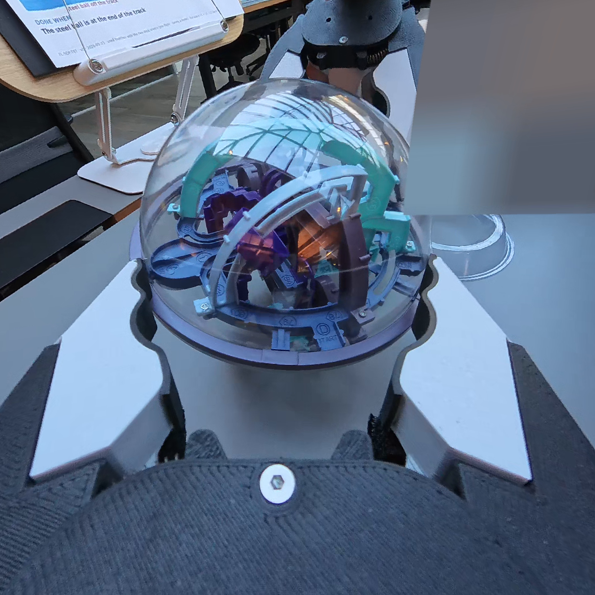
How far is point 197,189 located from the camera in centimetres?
11.5

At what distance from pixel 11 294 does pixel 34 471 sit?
1.151 feet

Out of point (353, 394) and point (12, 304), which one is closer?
point (353, 394)

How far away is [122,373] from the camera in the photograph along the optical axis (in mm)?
74

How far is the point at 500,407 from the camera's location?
70 millimetres

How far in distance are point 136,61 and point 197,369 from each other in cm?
32.6

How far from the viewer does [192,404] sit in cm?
19.8

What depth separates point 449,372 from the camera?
7.7 centimetres

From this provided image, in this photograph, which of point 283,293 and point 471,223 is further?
point 471,223

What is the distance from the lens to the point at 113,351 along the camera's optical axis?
0.079 metres

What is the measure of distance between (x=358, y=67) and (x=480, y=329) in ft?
0.719

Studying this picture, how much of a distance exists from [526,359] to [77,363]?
0.379ft

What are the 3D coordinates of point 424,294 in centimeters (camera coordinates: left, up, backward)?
(-4.2, 0.1, -10.2)

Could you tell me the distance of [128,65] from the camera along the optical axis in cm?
28.7

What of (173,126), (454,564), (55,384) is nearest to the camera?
(454,564)

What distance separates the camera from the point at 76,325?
87mm

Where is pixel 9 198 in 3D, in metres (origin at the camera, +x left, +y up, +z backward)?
(0.925, 0.320, -0.899)

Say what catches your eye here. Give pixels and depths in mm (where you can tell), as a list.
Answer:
- page stand [146, 54]: 293 mm
- maze ball [279, 228]: 112 mm
- clear dish [478, 247]
